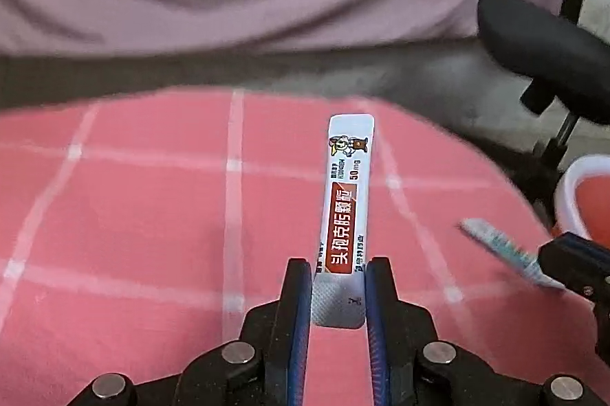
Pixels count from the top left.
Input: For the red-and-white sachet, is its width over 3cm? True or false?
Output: False
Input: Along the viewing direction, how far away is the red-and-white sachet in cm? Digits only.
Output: 13.2
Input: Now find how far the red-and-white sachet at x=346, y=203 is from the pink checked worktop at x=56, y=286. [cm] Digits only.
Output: 13.1
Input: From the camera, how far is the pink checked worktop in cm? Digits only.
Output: 14.9
